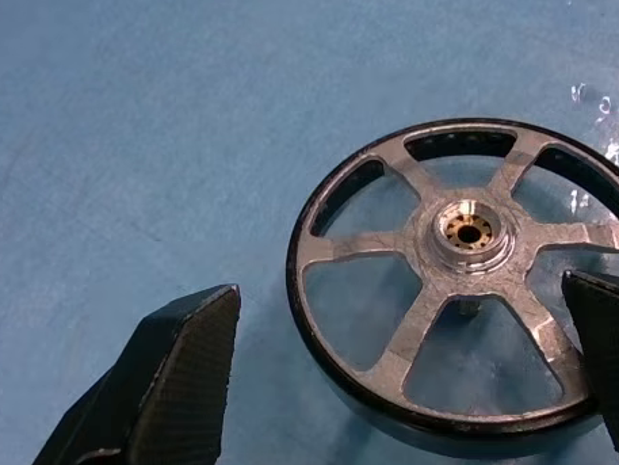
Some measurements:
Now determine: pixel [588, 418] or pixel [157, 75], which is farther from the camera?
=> Pixel [157, 75]
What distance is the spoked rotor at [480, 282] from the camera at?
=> Approx. 100mm
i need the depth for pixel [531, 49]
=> Approx. 157mm
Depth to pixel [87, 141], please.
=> Approx. 178mm
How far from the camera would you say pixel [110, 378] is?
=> Approx. 72mm
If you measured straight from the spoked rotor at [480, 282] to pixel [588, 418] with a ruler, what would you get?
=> Approx. 30mm
